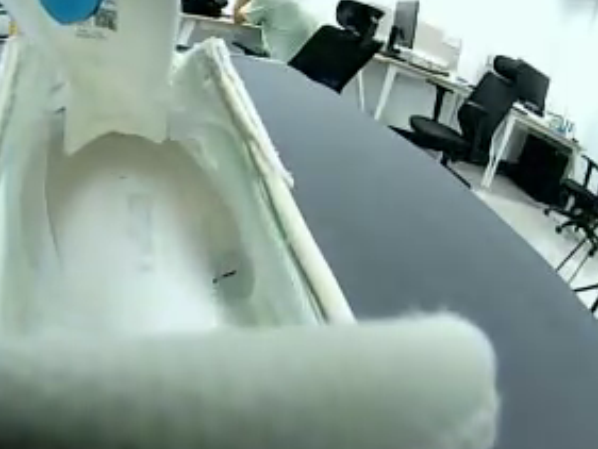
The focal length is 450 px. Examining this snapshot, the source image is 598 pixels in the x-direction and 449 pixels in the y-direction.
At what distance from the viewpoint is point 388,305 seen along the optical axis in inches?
9.65

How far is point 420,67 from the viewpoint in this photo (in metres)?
3.203

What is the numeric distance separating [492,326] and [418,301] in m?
0.057

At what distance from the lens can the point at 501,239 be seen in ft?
1.342

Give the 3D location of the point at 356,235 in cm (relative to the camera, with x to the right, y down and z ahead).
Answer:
(4.0, 0.7, 30.7)

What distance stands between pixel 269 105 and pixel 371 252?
1.109 ft

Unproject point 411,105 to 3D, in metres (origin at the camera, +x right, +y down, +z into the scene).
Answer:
(0.987, -0.996, 3.630)

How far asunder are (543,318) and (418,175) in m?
0.229

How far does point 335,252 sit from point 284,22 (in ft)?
7.450

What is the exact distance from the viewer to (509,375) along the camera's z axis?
8.87 inches

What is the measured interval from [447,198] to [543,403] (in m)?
0.268

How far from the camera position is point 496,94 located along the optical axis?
2.874 metres

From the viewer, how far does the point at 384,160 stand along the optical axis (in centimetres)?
49.6

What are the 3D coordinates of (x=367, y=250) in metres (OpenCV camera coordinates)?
(0.045, 0.016, 0.293)

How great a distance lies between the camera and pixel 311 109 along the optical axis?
0.624 m

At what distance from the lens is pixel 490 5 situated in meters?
3.568

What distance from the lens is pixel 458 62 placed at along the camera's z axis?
3.760m

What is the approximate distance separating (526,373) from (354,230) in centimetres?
15.0
